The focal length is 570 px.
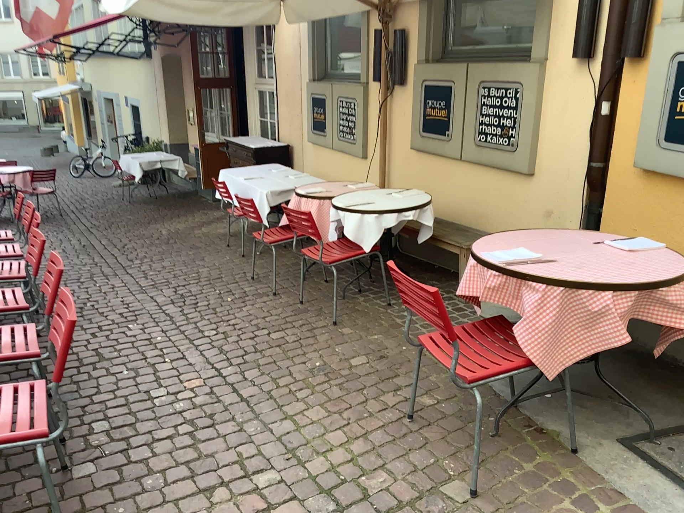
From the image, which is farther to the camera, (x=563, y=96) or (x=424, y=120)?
(x=424, y=120)

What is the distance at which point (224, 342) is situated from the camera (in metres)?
3.54

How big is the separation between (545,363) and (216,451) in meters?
1.36

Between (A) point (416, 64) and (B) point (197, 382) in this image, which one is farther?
(A) point (416, 64)

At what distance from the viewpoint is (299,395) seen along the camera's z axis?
2818 mm

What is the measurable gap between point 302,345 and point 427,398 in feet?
3.29

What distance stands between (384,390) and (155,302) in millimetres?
2283

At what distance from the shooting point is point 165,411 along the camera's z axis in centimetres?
271

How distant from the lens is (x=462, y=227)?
459cm

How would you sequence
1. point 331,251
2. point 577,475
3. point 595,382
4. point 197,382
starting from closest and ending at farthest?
point 577,475, point 595,382, point 197,382, point 331,251

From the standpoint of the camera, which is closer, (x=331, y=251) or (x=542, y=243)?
(x=542, y=243)

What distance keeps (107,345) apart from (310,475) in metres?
1.91

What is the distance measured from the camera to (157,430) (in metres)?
2.55

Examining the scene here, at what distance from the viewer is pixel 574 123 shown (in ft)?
11.2

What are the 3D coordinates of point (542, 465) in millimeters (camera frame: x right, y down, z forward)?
(775, 782, 2139)

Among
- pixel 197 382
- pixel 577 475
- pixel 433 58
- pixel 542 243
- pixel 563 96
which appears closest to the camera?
pixel 577 475

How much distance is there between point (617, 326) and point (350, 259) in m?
2.12

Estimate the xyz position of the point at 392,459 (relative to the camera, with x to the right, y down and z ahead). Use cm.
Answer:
(22, 80, 225)

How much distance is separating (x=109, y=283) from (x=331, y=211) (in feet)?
7.13

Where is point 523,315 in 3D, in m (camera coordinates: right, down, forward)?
(0.67, 0.21, 2.03)

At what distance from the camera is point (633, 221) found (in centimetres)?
309

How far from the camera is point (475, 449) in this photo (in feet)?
7.45

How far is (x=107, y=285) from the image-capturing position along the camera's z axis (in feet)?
15.6
